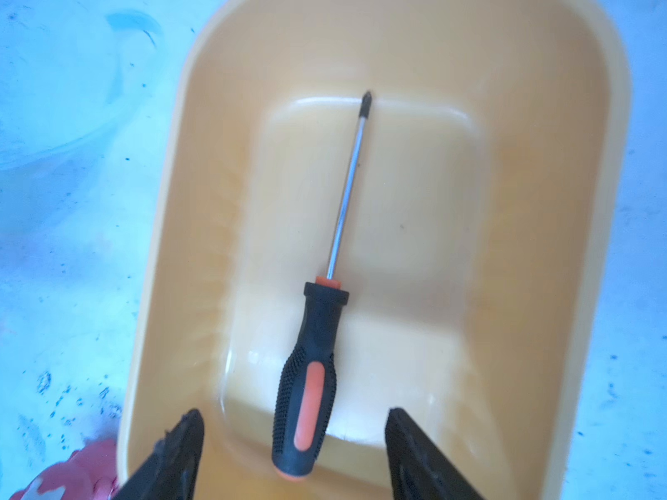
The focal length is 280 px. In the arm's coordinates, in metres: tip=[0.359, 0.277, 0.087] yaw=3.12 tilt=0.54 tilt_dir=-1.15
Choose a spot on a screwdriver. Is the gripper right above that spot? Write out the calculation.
Screwdriver: pixel (307, 388)
Spot straight below the gripper: (317, 367)
Error right in the picture ≈ -0.005 m
Error up in the picture ≈ -0.009 m
Picture right, in the arm's axes = (cos(yaw), sin(yaw)) = (cos(3.12), sin(3.12)) = (-1.000, 0.022)
Picture up, in the arm's axes = (-sin(yaw), cos(yaw)) = (-0.022, -1.000)
Move = error right × picture right + error up × picture up = -0.005 × (-1.000, 0.022) + (-0.009) × (-0.022, -1.000) = (0.005, 0.009) m
New position = tip + move = (0.359, 0.277) + (0.005, 0.009) = (0.364, 0.286) m
Length of the move = √(0.005² + 0.009²) = 0.010 m
Lined up (within 0.02 m)? 0.010 < 0.02, so yes
